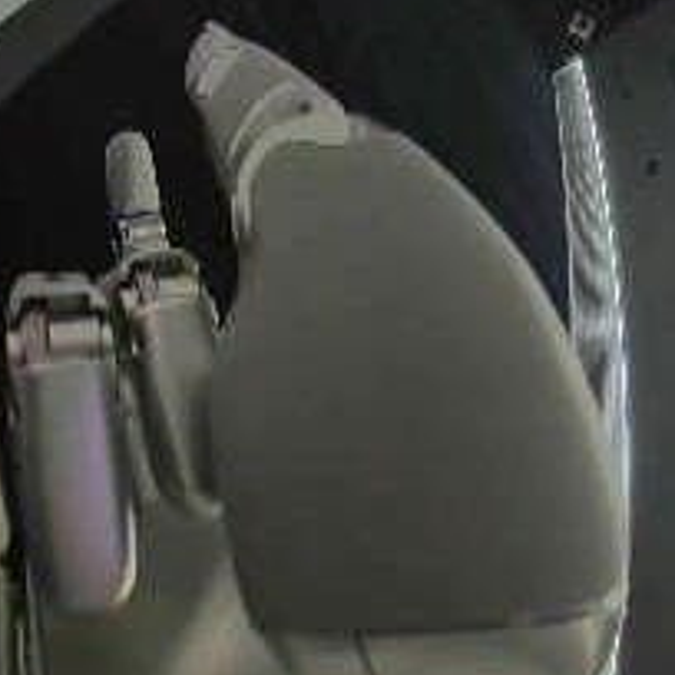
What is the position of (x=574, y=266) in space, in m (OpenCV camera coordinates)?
(1.076, -0.216, 1.890)

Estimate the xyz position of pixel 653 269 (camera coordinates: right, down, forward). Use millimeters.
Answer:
(1322, -162, 1630)

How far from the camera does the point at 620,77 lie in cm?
195.7

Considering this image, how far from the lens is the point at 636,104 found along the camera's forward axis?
6.056 ft

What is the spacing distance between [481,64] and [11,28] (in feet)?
6.004

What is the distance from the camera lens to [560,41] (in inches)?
88.02

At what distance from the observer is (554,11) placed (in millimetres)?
2129

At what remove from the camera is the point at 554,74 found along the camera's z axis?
7.610 feet

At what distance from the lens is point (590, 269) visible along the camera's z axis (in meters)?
1.845

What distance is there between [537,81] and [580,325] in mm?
1052

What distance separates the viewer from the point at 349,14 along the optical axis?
1137 mm

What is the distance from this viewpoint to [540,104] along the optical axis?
2031 mm

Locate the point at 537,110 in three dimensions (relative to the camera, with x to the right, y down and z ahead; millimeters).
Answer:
(1017, -840, 1983)

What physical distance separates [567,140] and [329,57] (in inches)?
65.60

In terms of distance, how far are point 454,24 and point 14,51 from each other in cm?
174.3

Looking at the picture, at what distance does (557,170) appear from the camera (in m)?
2.000
